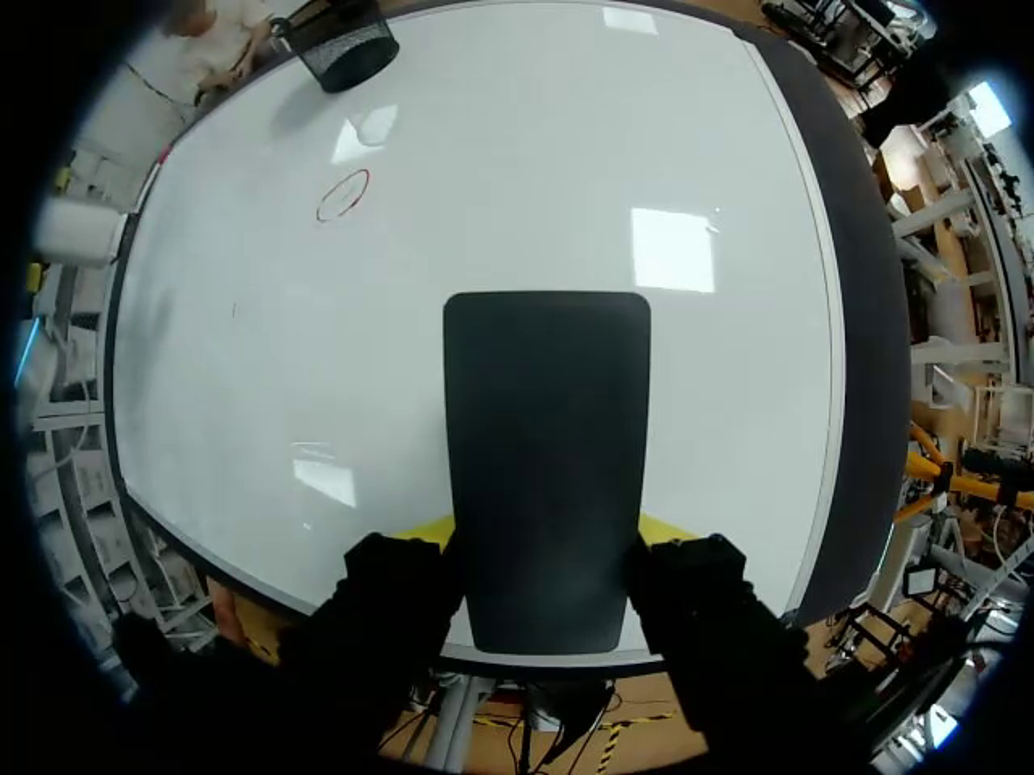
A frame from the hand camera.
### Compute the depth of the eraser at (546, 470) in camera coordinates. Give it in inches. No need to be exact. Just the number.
3

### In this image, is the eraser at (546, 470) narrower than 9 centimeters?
yes

